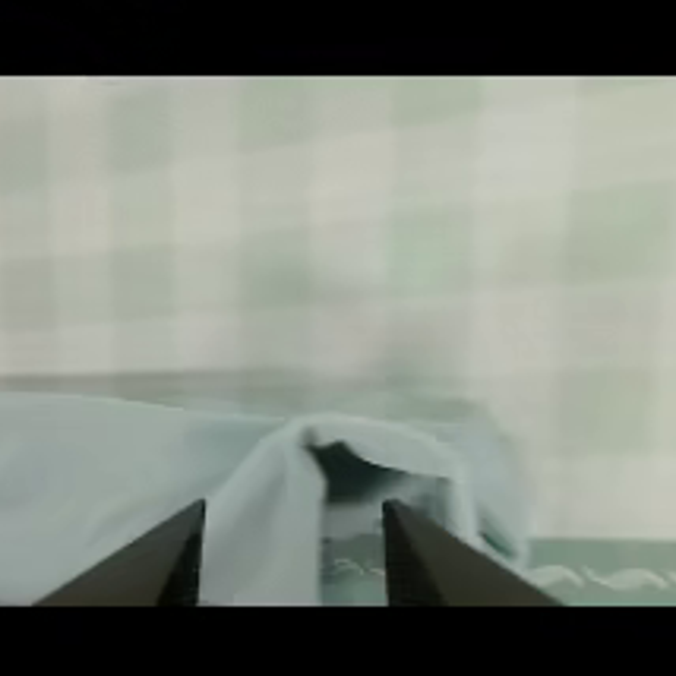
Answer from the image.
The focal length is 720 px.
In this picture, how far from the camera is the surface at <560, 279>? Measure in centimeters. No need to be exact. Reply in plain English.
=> Roughly 33 cm.
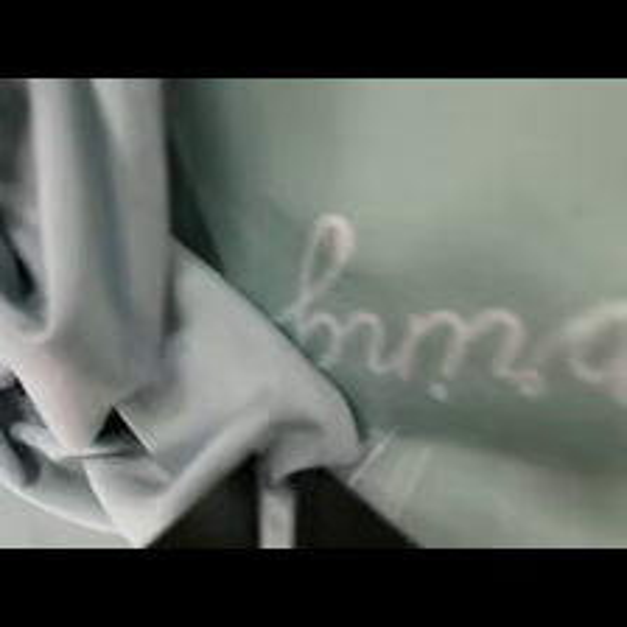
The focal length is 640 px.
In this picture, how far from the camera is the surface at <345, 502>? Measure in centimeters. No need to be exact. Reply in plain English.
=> Roughly 15 cm.
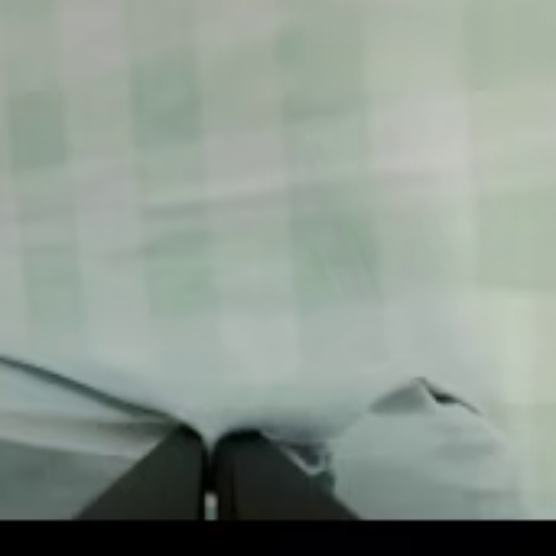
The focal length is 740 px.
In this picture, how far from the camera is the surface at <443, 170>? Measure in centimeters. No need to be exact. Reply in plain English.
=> Roughly 32 cm.
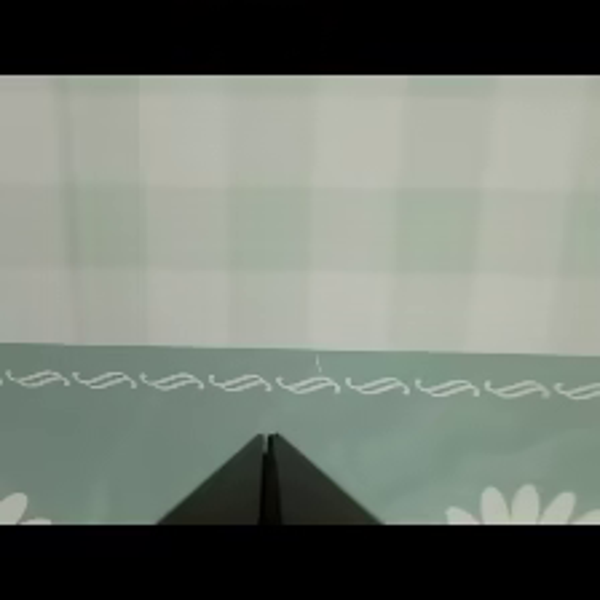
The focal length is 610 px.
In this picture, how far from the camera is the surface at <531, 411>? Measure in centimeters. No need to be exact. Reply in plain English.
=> Roughly 33 cm.
